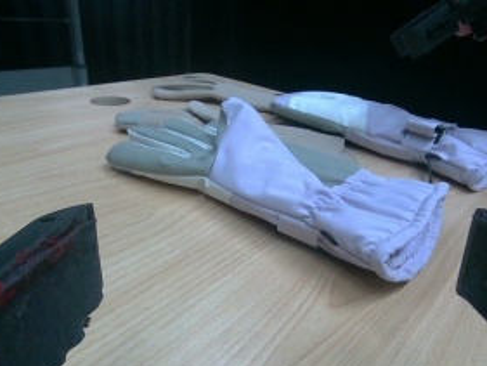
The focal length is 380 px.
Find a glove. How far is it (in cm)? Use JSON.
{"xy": [368, 219], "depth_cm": 20.6}
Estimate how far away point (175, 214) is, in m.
0.254
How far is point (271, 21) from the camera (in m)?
0.758
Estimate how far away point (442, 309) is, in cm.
19.2
